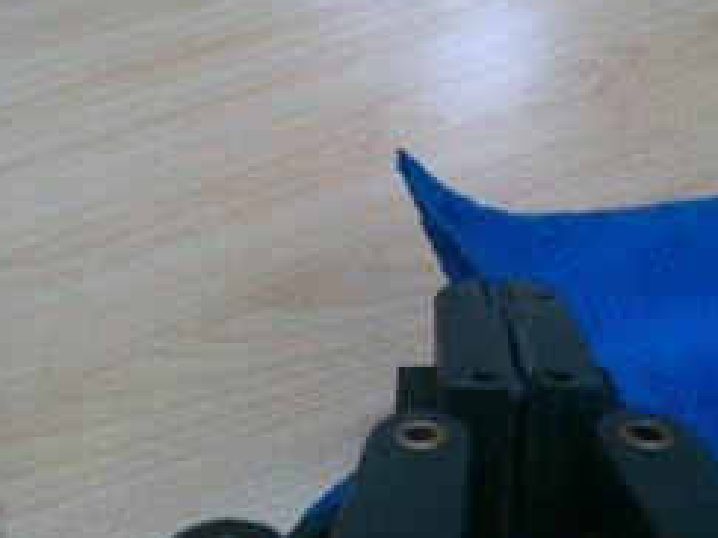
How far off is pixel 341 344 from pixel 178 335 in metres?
0.048

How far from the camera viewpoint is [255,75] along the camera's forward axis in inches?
10.47

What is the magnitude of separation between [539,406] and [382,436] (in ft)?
0.068

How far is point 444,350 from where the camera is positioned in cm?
8.9

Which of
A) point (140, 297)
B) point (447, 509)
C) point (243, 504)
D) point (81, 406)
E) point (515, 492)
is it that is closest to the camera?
point (447, 509)

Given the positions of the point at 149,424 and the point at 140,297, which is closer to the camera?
the point at 149,424

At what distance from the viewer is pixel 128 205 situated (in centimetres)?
22.6

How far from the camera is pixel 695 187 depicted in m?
0.214

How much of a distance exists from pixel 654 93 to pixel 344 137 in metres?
0.124

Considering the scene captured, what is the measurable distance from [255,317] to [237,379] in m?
0.021

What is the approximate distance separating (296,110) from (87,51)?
98 millimetres

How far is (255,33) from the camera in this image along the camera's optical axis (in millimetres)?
283

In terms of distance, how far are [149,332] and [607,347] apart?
132mm

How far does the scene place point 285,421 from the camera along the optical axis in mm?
173

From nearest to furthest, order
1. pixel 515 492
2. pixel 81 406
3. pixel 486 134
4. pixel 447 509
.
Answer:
pixel 447 509, pixel 515 492, pixel 81 406, pixel 486 134

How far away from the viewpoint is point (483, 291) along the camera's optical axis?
0.121 m

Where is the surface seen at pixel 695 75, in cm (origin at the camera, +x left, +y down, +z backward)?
(-13.7, -7.9, -25.1)

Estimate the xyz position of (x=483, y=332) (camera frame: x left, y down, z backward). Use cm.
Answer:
(-1.9, 0.9, -9.4)

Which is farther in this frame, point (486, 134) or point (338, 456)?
point (486, 134)

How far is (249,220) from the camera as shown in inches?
8.59

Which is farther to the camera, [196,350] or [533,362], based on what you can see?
[196,350]

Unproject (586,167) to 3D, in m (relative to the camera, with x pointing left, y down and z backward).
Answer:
(-0.081, -0.036, -0.223)

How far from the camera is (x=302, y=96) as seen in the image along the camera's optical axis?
0.842 ft
